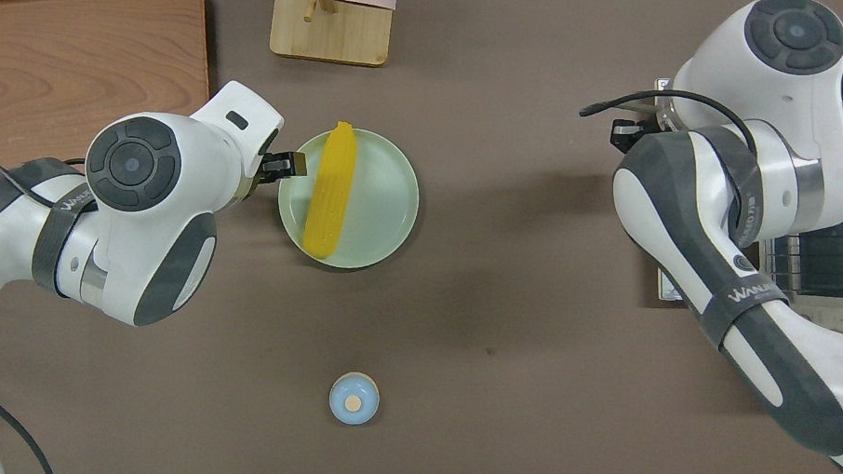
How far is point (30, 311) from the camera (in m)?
0.839
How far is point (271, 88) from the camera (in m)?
0.872
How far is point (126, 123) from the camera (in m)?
0.462
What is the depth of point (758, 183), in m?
0.467
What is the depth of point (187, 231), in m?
0.504
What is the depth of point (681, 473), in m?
0.819
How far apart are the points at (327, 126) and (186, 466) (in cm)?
47.9
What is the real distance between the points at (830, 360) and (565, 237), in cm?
47.5
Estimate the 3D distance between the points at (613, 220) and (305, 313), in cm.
42.9
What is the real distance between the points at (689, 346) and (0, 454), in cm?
90.3
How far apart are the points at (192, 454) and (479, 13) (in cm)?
70.2
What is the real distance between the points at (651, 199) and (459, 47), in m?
0.463
